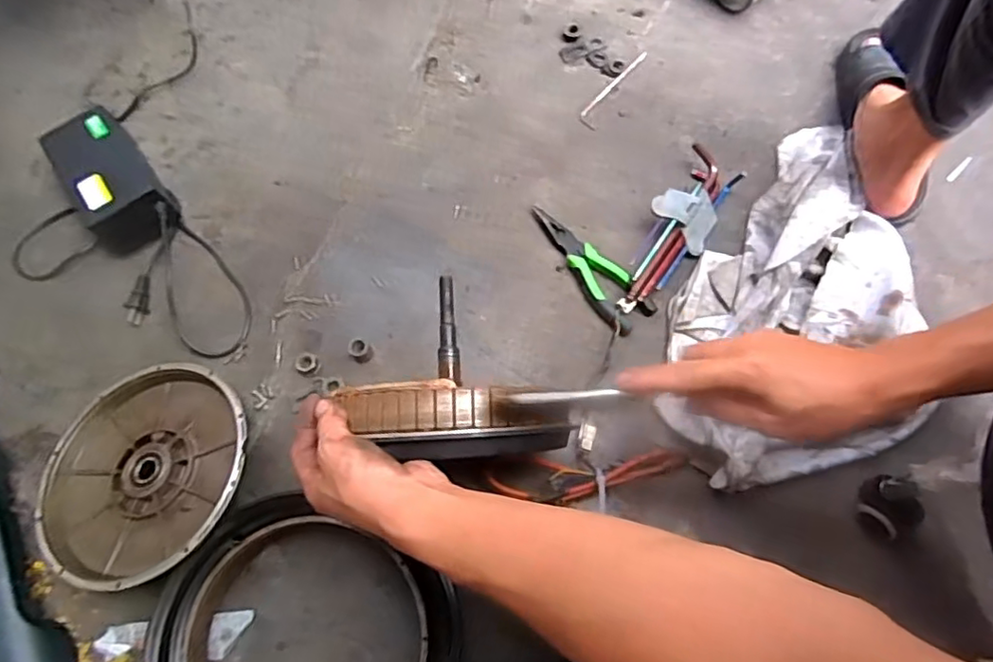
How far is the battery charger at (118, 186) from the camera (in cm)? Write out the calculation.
Edges: (66, 121), (150, 241)
Real size parallel to the image plane ≈ 17.3 cm
Apparent size = sqrt((150 - 66)^2 + (241 - 121)^2) = 146 px
Focal length ≈ 610 px
Distance from the camera = focal length * real size / apparent size = 610 * 17.3 / 146 = 72.3 cm
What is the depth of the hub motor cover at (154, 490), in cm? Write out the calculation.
Edges: (138, 371), (137, 586)
Real size parallel to the image plane ≈ 21.3 cm
Apparent size = sqrt((138 - 137)^2 + (586 - 371)^2) = 215 px
Distance from the camera = focal length * real size / apparent size = 610 * 21.3 / 215 = 60.4 cm
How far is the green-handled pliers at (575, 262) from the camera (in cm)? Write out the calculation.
Edges: (536, 205), (621, 336)
Real size parallel to the image plane ≈ 18.4 cm
Apparent size = sqrt((621 - 536)^2 + (336 - 205)^2) = 156 px
Distance from the camera = focal length * real size / apparent size = 610 * 18.4 / 156 = 71.9 cm
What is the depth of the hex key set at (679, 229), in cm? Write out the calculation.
Edges: (709, 153), (622, 312)
Real size parallel to the image plane ≈ 21.5 cm
Apparent size = sqrt((709 - 622)^2 + (312 - 153)^2) = 181 px
Distance from the camera = focal length * real size / apparent size = 610 * 21.5 / 181 = 72.5 cm
